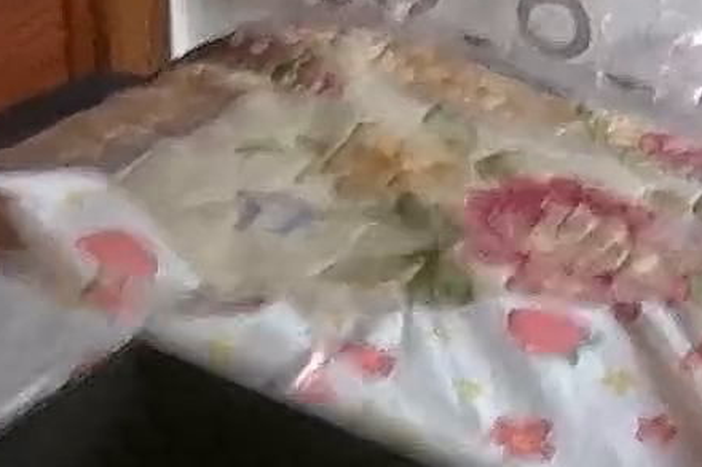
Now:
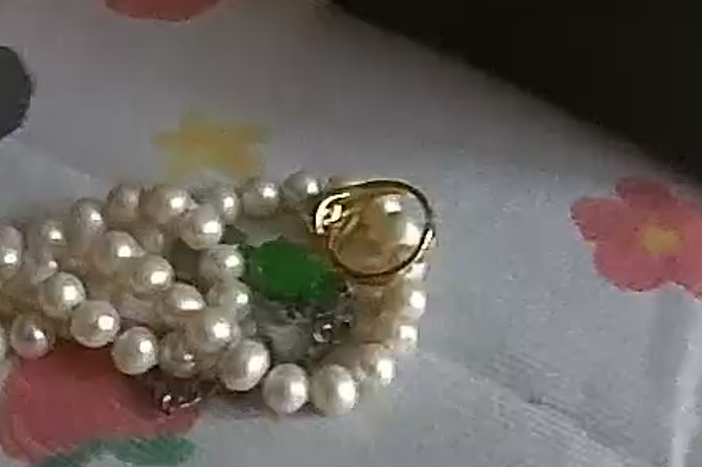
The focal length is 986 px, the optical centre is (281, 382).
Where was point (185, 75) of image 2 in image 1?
out of view
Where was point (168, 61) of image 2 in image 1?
out of view
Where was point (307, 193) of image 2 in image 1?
out of view
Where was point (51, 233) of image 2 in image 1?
out of view
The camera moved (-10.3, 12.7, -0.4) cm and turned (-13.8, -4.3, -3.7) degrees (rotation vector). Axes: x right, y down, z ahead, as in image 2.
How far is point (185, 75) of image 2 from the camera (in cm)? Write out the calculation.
Same point in image 1: out of view, so can't triangulate
Depth by eye ≈ 21.5 cm
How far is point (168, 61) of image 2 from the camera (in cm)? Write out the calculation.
Same point in image 1: out of view, so can't triangulate
Depth by eye ≈ 21.8 cm
